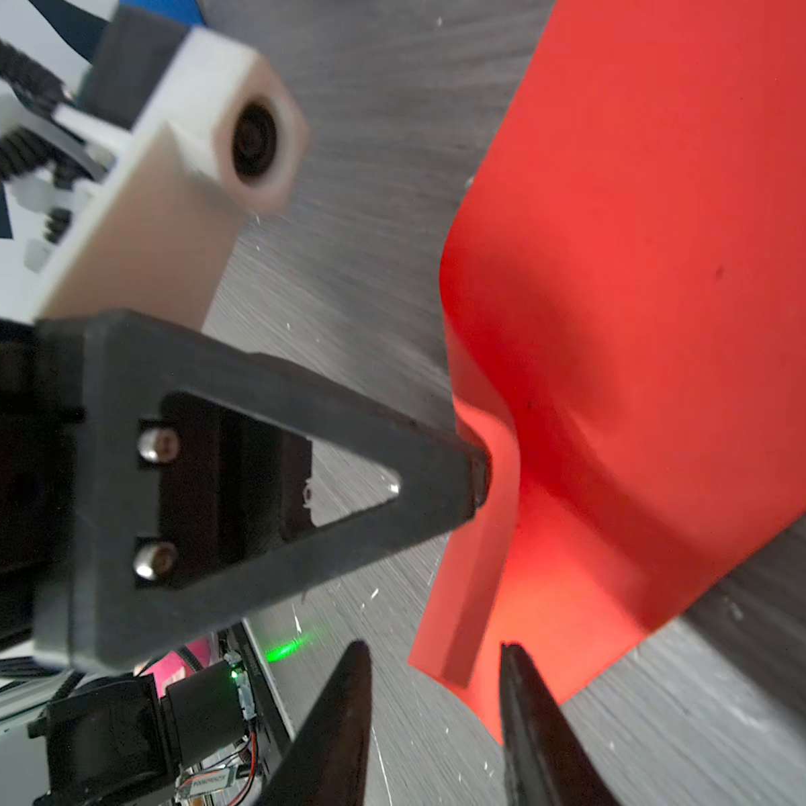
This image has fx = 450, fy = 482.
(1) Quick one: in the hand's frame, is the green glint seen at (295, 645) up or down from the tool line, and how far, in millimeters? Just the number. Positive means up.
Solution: -190
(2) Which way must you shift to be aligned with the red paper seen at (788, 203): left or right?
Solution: right
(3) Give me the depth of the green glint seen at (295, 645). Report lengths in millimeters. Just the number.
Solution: 311
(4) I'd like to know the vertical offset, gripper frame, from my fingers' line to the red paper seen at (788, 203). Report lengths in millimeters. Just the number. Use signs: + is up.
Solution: 82
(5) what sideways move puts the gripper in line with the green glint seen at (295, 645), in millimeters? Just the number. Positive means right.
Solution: -96
